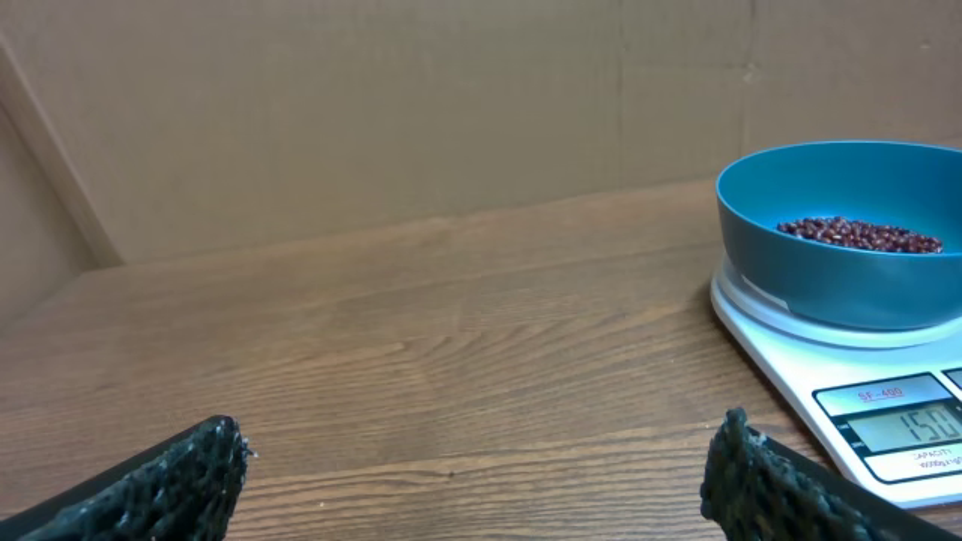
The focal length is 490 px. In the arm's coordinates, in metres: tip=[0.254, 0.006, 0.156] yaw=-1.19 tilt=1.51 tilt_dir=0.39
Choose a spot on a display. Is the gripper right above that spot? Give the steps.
Display: pixel (919, 429)
Going straight down, the gripper lands: below the picture
Gap right in the picture ≈ 0.204 m
Gap up in the picture ≈ 0.110 m
Picture right, in the arm's axes = (cos(yaw), sin(yaw)) = (cos(-1.19), sin(-1.19)) = (0.372, -0.928)
Picture up, in the arm's axes = (-sin(yaw), cos(yaw)) = (0.928, 0.372)
Move = gap right × picture right + gap up × picture up = 0.204 × (0.372, -0.928) + 0.110 × (0.928, 0.372) = (0.178, -0.148) m
New position = tip + move = (0.254, 0.006) + (0.178, -0.148) = (0.432, -0.142) m
Length of the move = √(0.178² + (-0.148)²) = 0.231 m
Lined up (within 0.02 m)? 0.231 ≥ 0.02, so no
